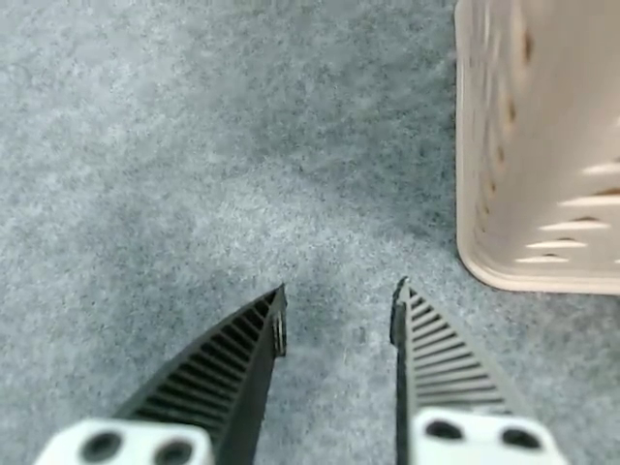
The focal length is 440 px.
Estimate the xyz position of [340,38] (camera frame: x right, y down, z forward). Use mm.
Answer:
(15, -92, 208)

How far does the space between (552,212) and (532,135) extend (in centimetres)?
2.9

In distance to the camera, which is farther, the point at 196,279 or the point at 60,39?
the point at 60,39

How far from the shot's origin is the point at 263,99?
0.683 ft

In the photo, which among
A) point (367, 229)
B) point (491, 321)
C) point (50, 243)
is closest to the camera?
point (491, 321)

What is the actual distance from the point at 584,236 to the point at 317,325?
9.1 cm

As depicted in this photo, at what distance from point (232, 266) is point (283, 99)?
0.271 feet

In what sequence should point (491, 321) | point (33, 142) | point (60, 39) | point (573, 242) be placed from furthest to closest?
point (60, 39)
point (33, 142)
point (491, 321)
point (573, 242)

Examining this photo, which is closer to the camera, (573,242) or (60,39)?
(573,242)

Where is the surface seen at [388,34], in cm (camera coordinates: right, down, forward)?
(3.7, -9.1, 20.1)

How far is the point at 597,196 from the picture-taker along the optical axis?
0.089 m

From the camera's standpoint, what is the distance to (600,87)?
0.197 ft

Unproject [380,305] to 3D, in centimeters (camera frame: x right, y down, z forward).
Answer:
(2.6, 2.7, 16.0)

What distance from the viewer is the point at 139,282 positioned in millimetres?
192

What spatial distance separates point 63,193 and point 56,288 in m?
0.050

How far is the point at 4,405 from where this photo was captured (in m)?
0.190

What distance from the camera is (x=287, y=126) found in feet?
0.653

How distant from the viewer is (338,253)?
0.564 ft

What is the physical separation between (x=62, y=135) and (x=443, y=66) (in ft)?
0.648

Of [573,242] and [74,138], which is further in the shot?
[74,138]

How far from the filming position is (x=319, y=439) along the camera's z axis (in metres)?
0.150

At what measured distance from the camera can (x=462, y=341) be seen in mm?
98
